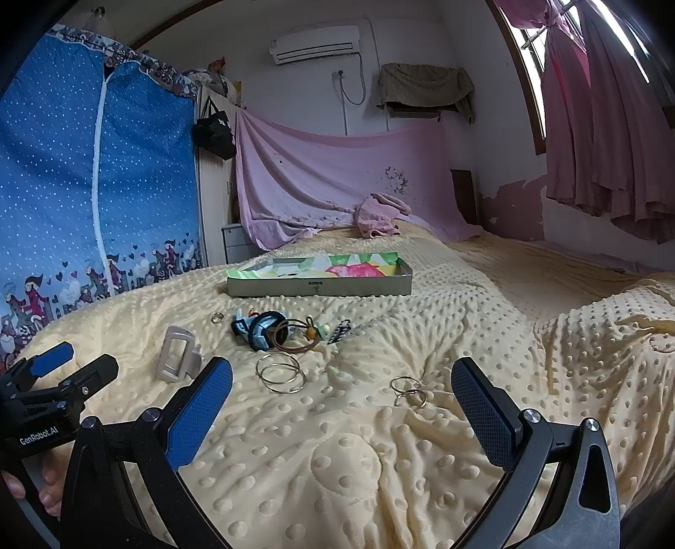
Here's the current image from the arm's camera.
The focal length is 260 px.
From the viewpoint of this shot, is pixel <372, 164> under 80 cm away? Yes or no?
no
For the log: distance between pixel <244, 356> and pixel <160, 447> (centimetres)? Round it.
roughly 23 cm
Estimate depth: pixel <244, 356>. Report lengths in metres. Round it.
That's 0.27 m.
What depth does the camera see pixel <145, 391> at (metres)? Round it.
It's about 0.21 m away.
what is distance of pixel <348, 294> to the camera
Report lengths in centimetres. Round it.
Maybe 44 cm.
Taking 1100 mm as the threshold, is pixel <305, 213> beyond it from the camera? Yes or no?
yes
